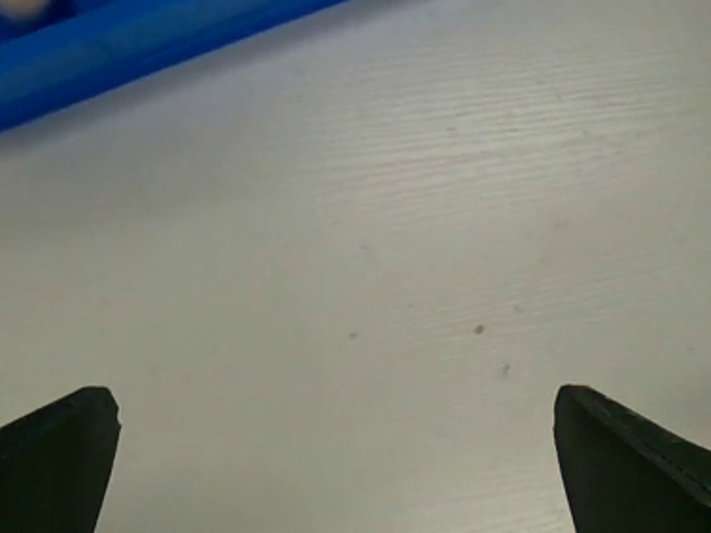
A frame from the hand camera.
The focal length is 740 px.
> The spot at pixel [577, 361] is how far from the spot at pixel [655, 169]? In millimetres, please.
119 mm
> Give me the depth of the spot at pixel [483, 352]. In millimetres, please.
412 mm
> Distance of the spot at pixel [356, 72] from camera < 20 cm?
No
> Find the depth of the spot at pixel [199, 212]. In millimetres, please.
406 mm
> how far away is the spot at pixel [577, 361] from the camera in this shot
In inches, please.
16.4 in
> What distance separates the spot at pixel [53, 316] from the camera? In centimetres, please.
39.7 cm
